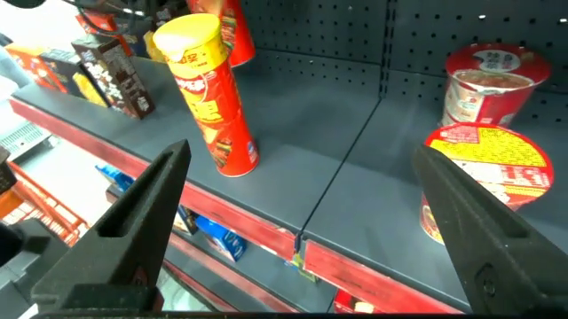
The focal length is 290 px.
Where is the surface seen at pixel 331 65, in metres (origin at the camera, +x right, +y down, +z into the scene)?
(0.084, -0.168, 0.515)

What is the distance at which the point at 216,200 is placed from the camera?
0.407 meters

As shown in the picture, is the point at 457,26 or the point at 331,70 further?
the point at 331,70

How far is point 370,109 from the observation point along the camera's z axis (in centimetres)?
48.4

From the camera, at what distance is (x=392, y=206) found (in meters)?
0.356

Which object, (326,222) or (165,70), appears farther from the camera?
(165,70)

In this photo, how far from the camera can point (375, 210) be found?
0.356 metres

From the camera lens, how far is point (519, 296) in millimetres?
68

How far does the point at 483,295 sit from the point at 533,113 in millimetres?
450

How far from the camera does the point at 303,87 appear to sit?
554 millimetres

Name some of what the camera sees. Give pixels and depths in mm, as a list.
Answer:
- red price rail [265, 231]: 374 mm

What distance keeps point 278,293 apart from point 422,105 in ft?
1.746

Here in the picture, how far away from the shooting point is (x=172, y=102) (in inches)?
23.56

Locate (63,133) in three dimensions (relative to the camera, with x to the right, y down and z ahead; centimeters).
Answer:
(-48.3, -5.9, 64.1)

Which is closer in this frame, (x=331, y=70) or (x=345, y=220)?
(x=345, y=220)

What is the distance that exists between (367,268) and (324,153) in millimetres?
175

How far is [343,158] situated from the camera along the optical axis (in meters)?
0.420

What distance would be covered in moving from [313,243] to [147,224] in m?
0.279
